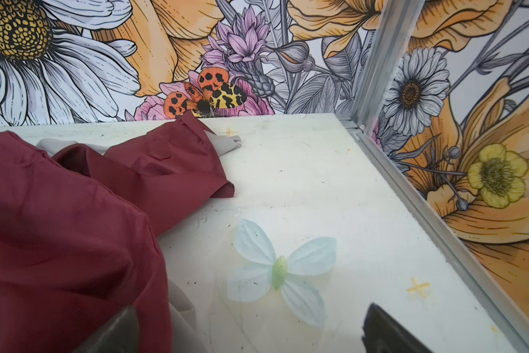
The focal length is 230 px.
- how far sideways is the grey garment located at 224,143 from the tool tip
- left 3.5 cm
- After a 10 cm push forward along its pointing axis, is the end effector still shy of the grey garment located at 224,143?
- yes
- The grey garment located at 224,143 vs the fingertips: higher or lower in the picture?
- higher
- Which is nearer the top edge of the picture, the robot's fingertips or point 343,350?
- the robot's fingertips
